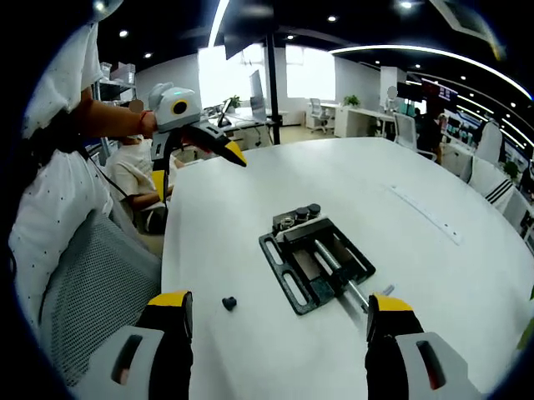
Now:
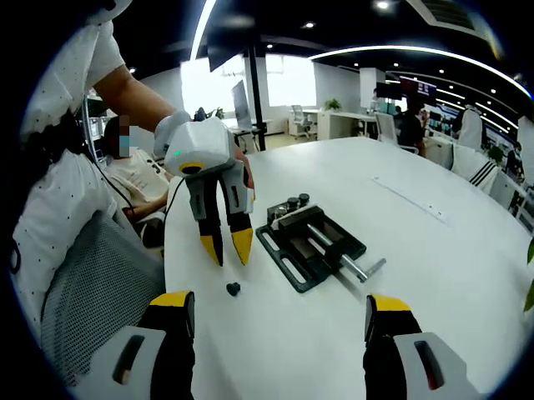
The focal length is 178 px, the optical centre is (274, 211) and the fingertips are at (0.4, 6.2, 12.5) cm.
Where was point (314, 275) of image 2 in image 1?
[315, 298]
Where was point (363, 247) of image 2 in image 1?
[372, 268]
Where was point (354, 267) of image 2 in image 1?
[359, 297]
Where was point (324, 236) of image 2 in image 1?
[333, 256]
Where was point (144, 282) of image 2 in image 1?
[142, 283]
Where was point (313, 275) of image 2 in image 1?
[314, 298]
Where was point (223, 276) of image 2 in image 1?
[220, 286]
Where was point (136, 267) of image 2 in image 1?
[133, 268]
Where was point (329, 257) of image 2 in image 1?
[334, 280]
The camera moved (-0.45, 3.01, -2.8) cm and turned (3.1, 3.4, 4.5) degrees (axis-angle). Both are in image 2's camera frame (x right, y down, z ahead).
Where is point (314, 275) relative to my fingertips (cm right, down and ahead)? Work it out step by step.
Match in image 1: (315, 298)
Lens distortion: too large to triangulate
Depth by eye ≈ 22.9 cm
Right of the camera ≈ 5.4 cm
Down from the camera ≈ 8.9 cm
Offset = (right, down, depth) - fingertips = (5.4, 8.9, 22.9) - (0.4, 6.2, 12.5) = (5.0, 2.7, 10.4) cm
Between the fingers? no
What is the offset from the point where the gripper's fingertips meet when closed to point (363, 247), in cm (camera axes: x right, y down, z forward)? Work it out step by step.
Match in image 1: (372, 268)
Lens distortion: too large to triangulate
Depth by eye ≈ 26.7 cm
Right of the camera ≈ 14.9 cm
Down from the camera ≈ 6.0 cm
Offset = (right, down, depth) - fingertips = (14.9, 6.0, 26.7) - (0.4, 6.2, 12.5) = (14.5, -0.2, 14.2) cm
Between the fingers? no
